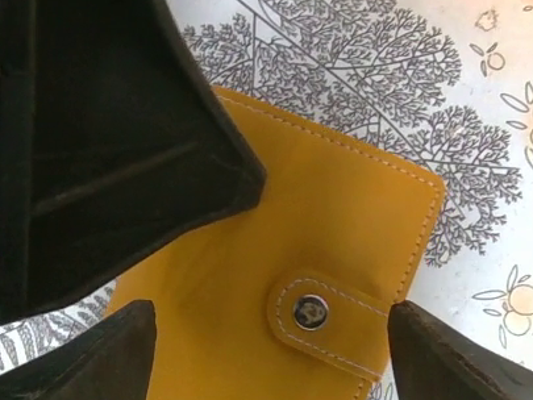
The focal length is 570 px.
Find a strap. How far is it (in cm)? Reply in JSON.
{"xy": [358, 329], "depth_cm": 16.0}
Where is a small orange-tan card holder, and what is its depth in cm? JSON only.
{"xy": [344, 225], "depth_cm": 16.4}
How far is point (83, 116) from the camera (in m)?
0.103
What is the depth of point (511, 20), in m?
0.184
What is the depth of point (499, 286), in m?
0.179
